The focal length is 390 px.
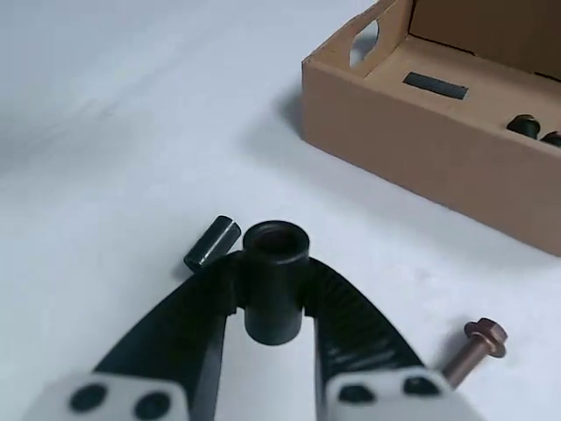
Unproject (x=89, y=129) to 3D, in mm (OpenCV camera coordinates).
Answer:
(-154, -63, 308)

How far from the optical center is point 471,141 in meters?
0.21

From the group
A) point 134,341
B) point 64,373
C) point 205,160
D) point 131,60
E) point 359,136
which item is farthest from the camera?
point 131,60

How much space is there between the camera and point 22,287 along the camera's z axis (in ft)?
0.73

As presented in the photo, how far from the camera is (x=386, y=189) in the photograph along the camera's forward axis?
26.3 centimetres

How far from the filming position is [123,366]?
0.08 meters

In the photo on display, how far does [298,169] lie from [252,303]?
16.4 centimetres

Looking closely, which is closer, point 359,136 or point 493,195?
point 493,195

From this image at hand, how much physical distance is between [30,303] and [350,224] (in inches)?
7.38

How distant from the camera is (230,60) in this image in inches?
14.37

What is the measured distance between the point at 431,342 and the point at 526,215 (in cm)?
9.0

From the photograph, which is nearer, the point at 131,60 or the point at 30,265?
the point at 30,265

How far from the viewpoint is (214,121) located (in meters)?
0.31

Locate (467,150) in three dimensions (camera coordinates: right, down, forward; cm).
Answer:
(9.7, -3.2, 21.4)

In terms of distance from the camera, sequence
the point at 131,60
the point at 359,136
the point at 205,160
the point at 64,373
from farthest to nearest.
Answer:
the point at 131,60 → the point at 205,160 → the point at 359,136 → the point at 64,373

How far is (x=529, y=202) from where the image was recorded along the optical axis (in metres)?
0.21

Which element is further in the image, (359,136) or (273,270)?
(359,136)

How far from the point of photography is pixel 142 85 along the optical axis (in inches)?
13.49

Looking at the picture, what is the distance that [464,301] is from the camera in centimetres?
21.2

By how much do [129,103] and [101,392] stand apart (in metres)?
0.30

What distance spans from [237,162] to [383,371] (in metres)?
0.22

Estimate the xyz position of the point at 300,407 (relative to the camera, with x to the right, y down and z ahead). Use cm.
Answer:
(0.6, 9.0, 18.2)

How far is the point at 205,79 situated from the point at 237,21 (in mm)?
104
